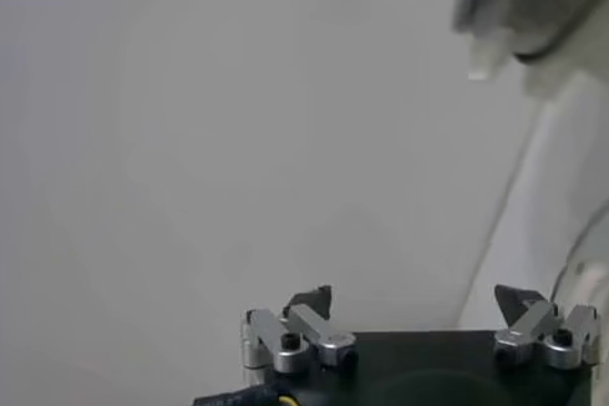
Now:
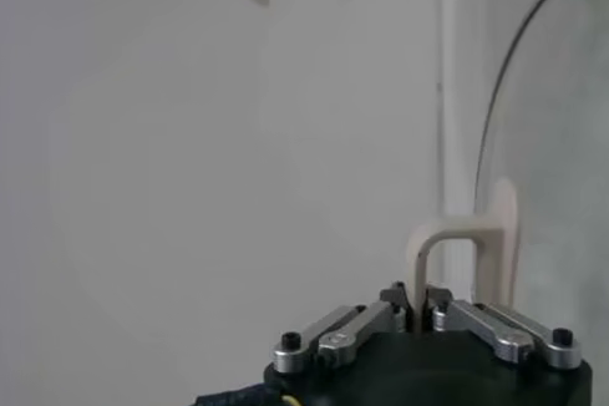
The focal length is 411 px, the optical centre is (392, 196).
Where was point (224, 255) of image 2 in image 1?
[308, 218]
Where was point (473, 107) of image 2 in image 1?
[555, 186]
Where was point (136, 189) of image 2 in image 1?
[265, 142]
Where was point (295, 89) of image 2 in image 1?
[416, 115]
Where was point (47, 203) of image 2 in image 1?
[194, 127]
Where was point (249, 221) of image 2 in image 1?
[339, 199]
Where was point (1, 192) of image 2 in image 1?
[165, 105]
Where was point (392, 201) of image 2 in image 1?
[452, 225]
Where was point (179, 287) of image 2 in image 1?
[263, 228]
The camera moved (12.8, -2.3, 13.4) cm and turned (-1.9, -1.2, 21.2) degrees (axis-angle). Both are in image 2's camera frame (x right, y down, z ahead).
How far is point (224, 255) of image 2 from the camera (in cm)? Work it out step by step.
In image 1: (308, 218)
Lens distortion: small
Corrected for the turn = (308, 218) rotated by (1.9, 1.2, -21.2) degrees = (328, 232)
Disparity in x = 328 − 224 = 104 px
Pixels from centre = 328 − 392 = -64 px
Depth = (focal length × move right − pixels from centre × move ahead) ÷ disparity = (411 × 12.8 − (-64) × 13.4) ÷ 104 = (5260.8 − (-857.6)) ÷ 104 = 6118.4 ÷ 104 = 58.8 cm
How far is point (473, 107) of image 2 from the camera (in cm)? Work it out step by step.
In image 1: (555, 186)
Lens distortion: small
Corrected for the turn = (555, 186) rotated by (1.9, 1.2, -21.2) degrees = (548, 112)
Disparity in x = 548 − 473 = 75 px
Pixels from centre = 548 − 392 = 156 px
Depth = (focal length × move right − pixels from centre × move ahead) ÷ disparity = (411 × 12.8 − 156 × 13.4) ÷ 75 = (5260.8 − 2090.4) ÷ 75 = 3170.4 ÷ 75 = 42.3 cm
